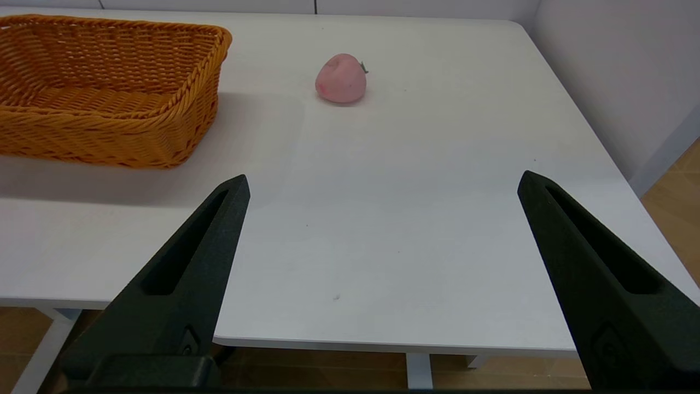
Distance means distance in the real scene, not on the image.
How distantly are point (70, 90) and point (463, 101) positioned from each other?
1.609 feet

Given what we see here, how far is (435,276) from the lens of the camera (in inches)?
10.57

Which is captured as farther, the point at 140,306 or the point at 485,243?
the point at 485,243

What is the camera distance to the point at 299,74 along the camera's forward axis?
0.45 m

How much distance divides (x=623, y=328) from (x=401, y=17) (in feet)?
2.07

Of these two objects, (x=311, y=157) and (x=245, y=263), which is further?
(x=311, y=157)

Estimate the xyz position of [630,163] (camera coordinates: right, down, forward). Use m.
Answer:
(0.346, -0.051, 0.372)

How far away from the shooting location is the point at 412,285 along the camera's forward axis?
0.863ft

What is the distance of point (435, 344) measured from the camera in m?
0.23

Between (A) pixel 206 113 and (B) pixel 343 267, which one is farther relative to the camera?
(A) pixel 206 113

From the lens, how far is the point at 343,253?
279mm

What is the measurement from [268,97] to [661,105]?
0.42 m

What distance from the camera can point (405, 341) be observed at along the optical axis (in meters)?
0.23

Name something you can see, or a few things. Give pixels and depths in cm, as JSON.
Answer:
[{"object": "orange-brown wicker basket", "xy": [103, 87], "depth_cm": 43.0}, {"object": "pale-pink peach", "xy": [340, 78], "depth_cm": 39.7}]

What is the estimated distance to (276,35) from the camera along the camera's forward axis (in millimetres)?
526

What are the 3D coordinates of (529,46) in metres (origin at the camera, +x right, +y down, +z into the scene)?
(0.338, -0.260, 0.541)

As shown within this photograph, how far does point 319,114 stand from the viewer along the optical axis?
0.40 meters

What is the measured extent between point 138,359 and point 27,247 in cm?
29.1
